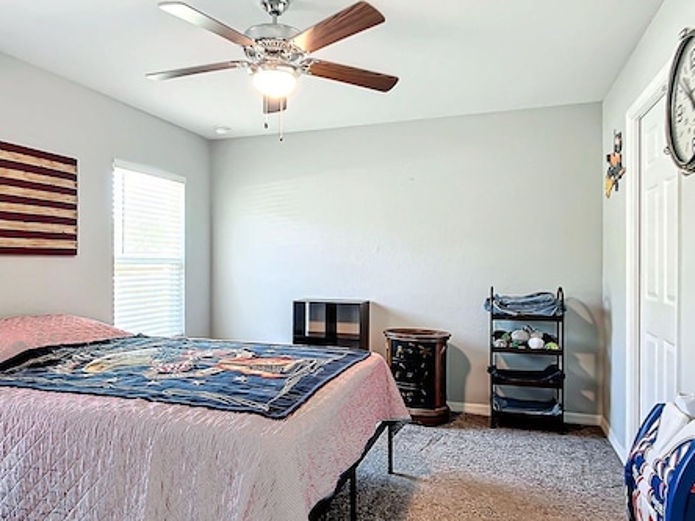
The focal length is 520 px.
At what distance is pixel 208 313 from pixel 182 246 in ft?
2.79

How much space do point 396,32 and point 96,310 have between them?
2.92 meters

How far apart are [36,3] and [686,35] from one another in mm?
2861

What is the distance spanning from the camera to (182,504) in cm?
176

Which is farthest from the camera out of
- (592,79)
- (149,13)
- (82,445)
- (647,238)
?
(592,79)

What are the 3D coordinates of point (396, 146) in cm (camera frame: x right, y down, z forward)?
(45, -107, 485)

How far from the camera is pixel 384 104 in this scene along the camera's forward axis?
14.0 ft

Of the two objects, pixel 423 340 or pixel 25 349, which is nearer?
pixel 25 349

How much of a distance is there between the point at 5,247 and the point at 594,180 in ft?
14.4

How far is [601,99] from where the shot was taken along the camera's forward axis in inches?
167

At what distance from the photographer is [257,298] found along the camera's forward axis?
17.4 ft

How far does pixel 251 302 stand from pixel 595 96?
11.8ft

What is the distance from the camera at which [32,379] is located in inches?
93.0

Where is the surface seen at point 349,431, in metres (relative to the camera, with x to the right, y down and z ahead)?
(0.00, 0.78, 2.38)

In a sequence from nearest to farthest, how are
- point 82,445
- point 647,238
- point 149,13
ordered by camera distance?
point 82,445
point 149,13
point 647,238

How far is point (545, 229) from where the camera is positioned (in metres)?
4.51

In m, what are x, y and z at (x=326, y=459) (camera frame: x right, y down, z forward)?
(-0.09, 0.79, 2.07)

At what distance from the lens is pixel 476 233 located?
4.66 metres

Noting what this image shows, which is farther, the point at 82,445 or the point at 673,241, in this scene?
the point at 673,241

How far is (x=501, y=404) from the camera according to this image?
428cm

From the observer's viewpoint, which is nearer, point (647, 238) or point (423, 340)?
point (647, 238)

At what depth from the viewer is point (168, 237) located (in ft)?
15.6

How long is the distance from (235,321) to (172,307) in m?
0.74
